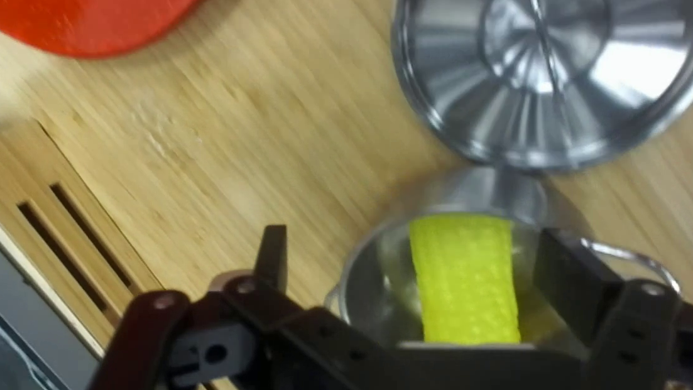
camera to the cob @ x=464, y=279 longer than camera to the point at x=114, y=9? No.
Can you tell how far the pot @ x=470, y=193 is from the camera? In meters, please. 0.181 m.
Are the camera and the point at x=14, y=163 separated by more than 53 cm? No.
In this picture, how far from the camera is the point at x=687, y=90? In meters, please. 0.175 m.
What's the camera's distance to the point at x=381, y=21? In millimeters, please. 205 mm.
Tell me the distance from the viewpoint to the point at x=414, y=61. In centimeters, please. 20.0 cm.
